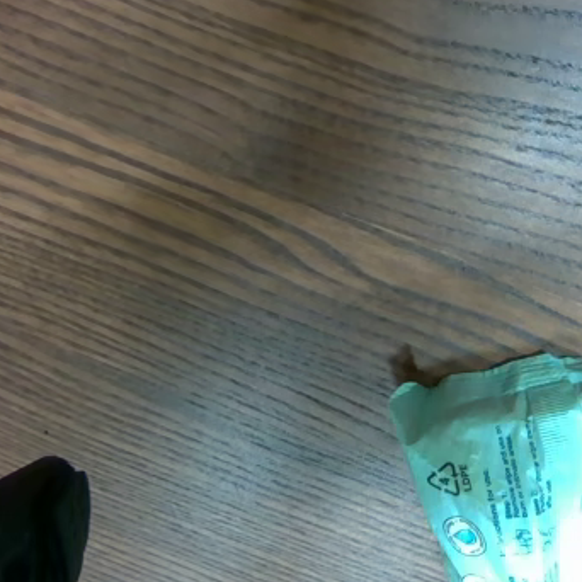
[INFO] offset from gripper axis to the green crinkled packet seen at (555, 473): Right by 2.2 in; down by 1.3 in
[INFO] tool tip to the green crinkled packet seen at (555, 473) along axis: 1.5 in
